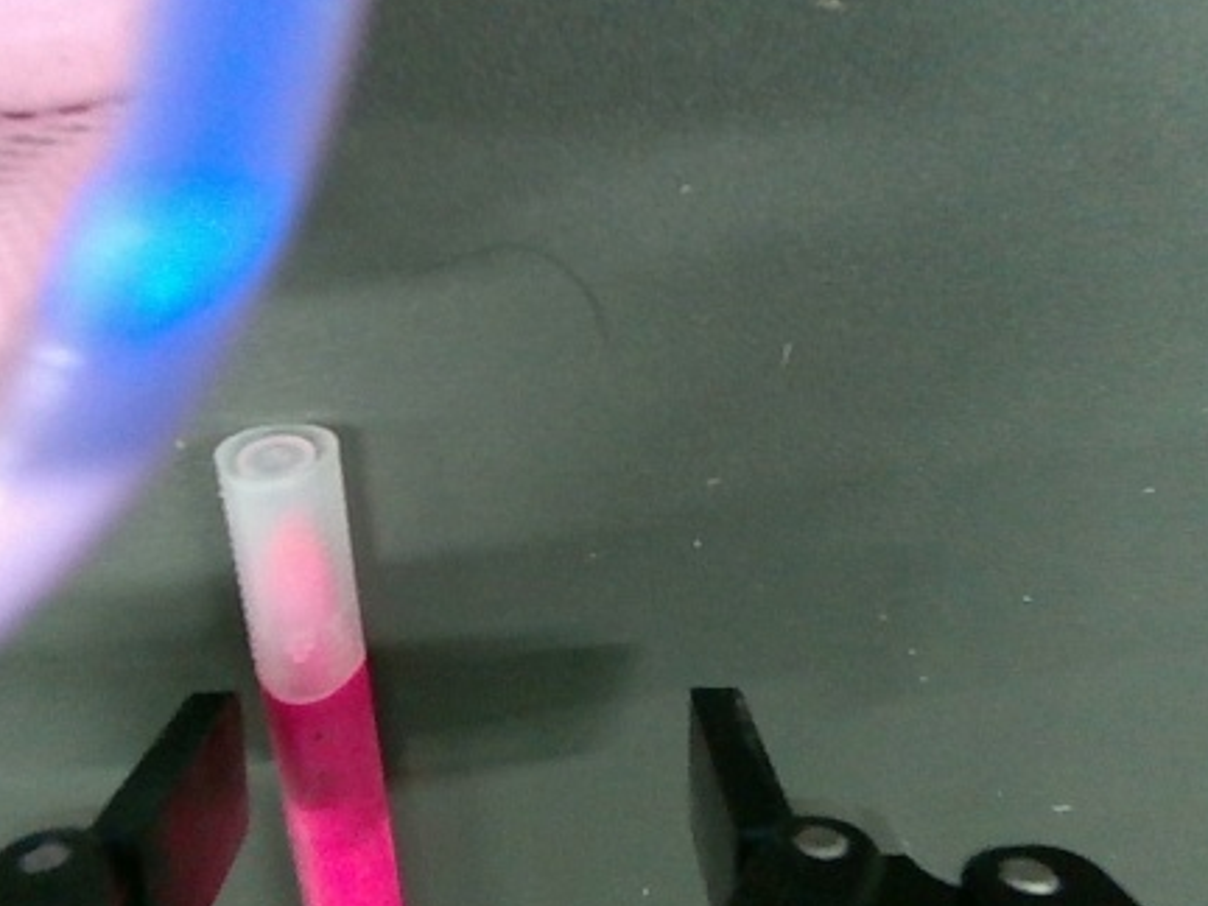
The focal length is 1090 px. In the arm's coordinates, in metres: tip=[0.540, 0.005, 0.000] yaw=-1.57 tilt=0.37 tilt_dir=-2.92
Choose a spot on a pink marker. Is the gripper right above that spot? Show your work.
Pink marker: pixel (314, 756)
Spot straight below the gripper: (467, 751)
Error right in the picture ≈ -0.022 m
Error up in the picture ≈ 0.011 m
Picture right, in the arm's axes = (cos(yaw), sin(yaw)) = (cos(-1.57), sin(-1.57)) = (0.001, -1.000)
Picture up, in the arm's axes = (-sin(yaw), cos(yaw)) = (1.000, 0.001)
Move = error right · picture right + error up · picture up = -0.022 · (0.001, -1.000) + 0.011 · (1.000, 0.001) = (0.011, 0.022) m
New position = tip + move = (0.540, 0.005) + (0.011, 0.022) = (0.551, 0.027) m
Distance to move = √(0.011² + 0.022²) = 0.025 m
Lined up (within 0.02 m)? 0.025 ≥ 0.02, so no
